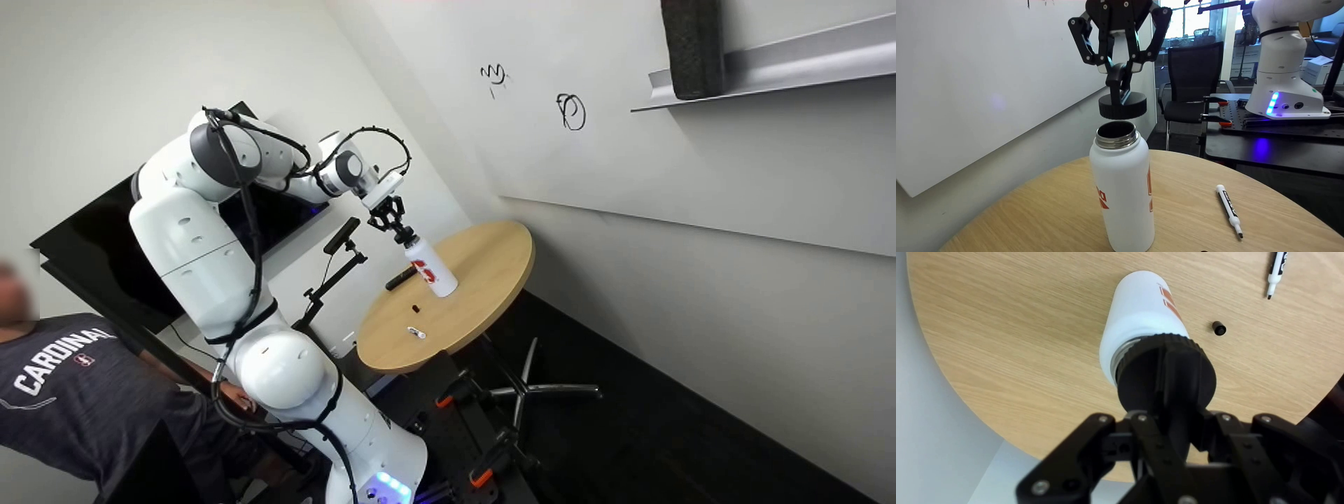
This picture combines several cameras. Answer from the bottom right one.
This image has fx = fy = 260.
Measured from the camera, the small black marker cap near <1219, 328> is 16 inches away.
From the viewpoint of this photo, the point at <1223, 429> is 5 inches away.
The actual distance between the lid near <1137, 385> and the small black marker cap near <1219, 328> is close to 11 inches.
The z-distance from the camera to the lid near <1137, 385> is 7 inches.
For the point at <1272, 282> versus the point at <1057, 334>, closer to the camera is the point at <1272, 282>.
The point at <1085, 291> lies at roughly 16 inches from the camera.
